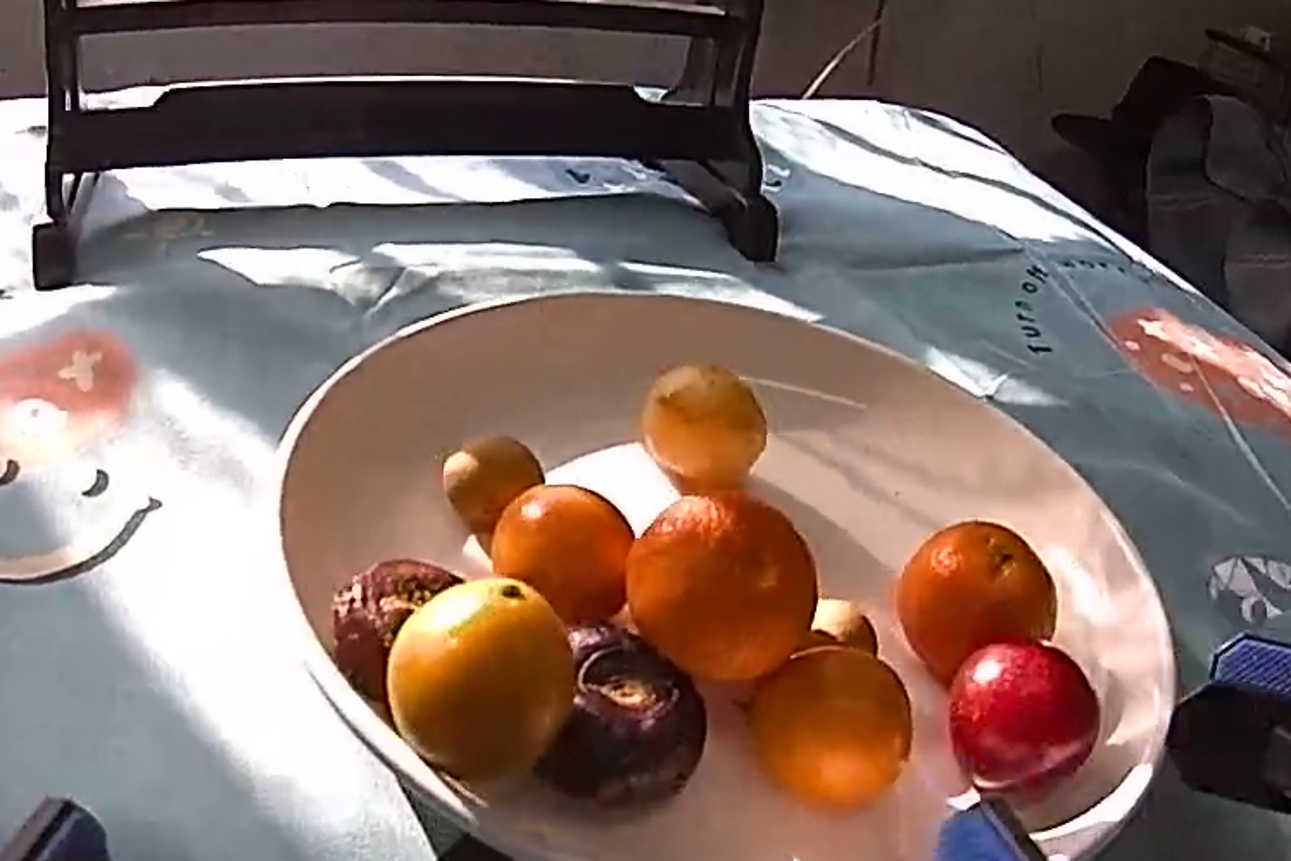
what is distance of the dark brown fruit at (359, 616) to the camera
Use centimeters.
About 23.6 cm.
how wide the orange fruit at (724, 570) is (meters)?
Maybe 0.044 m.
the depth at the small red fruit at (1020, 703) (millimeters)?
Looks like 228 mm.
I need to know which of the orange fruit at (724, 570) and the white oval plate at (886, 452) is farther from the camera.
Looks like the white oval plate.
